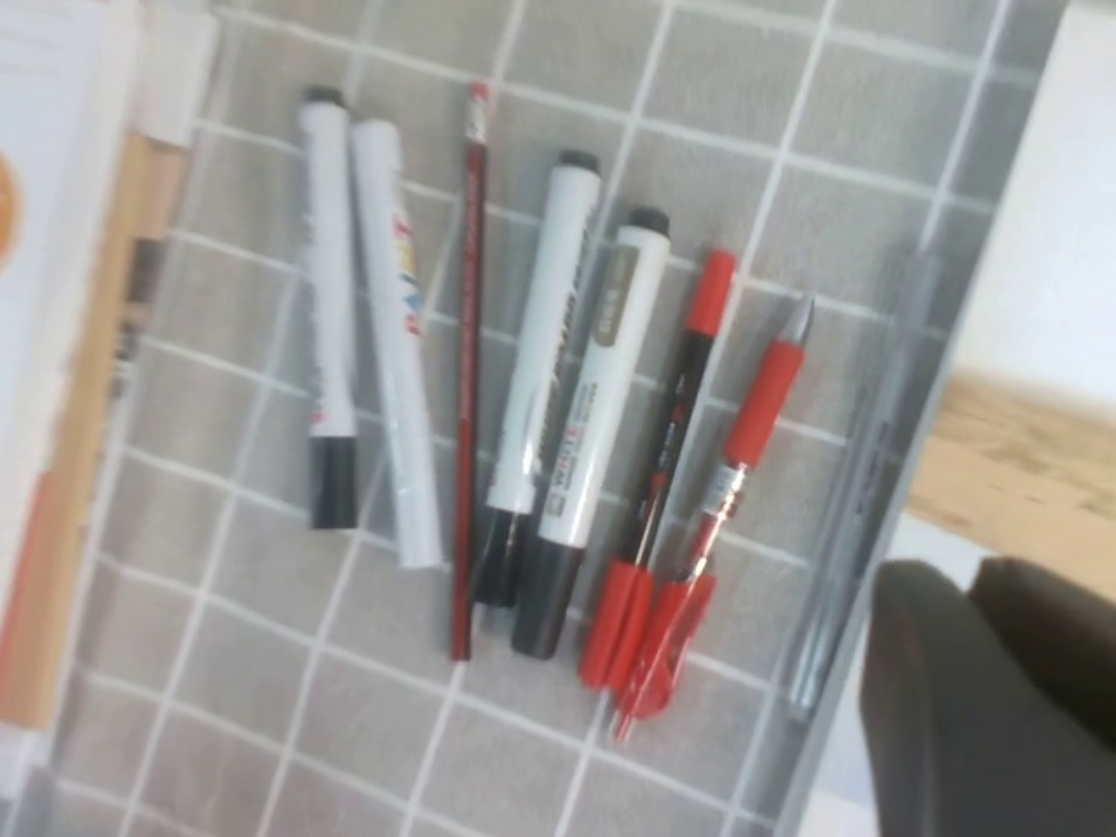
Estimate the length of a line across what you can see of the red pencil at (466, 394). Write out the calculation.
Physical span: about 18.7 cm
Opposite edges: (457, 660), (478, 83)
Span in the image = sqrt((478 - 457)^2 + (660 - 83)^2) = 577 px
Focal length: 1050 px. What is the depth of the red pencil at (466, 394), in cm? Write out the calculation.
Distance from the camera = focal length * physical span / span in the image = 1050 * 18.7 / 577 = 34.0 cm
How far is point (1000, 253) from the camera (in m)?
0.294
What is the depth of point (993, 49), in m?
0.312
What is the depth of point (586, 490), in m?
0.324
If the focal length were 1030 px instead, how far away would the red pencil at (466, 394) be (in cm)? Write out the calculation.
Distance from the camera = focal length * physical span / span in the image = 1030 * 18.7 / 577 = 33.4 cm
